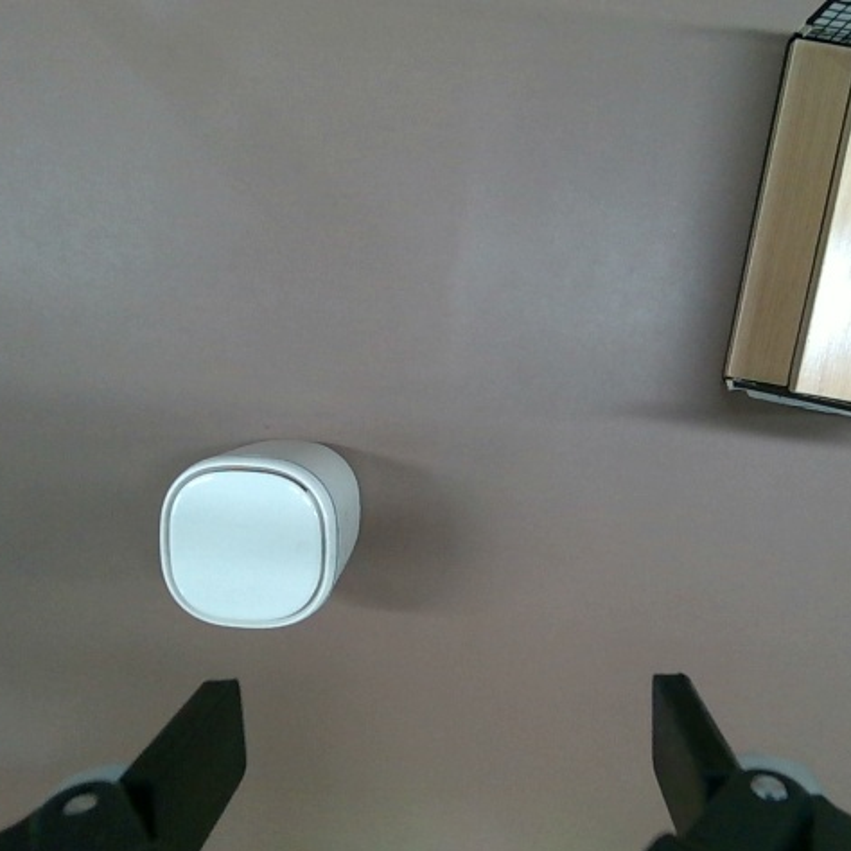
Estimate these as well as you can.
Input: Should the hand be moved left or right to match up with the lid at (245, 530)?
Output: left
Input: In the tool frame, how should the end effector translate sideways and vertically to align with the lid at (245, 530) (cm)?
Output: left by 18.0 centimeters and down by 6.5 centimeters
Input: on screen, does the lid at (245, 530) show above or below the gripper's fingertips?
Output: above
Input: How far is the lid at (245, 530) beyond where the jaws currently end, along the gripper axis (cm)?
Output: ~35.1 centimeters
